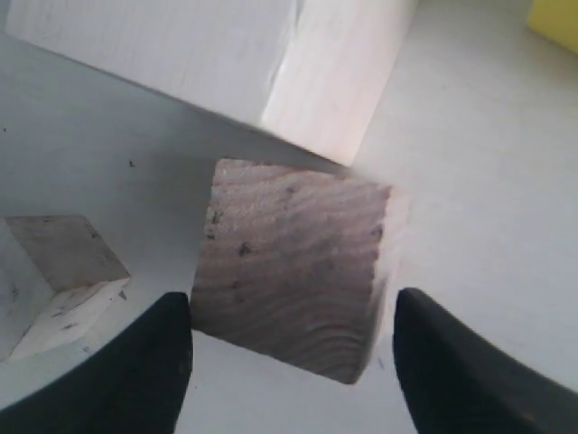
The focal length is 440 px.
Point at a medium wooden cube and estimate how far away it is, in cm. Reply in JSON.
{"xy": [293, 272], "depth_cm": 11.3}
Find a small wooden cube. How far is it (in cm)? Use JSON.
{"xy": [59, 276], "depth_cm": 16.4}
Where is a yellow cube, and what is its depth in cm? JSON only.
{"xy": [555, 22], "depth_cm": 12.5}
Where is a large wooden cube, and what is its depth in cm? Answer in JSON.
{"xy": [227, 63], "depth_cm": 8.9}
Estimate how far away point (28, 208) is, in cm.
21.7
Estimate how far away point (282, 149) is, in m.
0.170
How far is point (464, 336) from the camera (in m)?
0.090
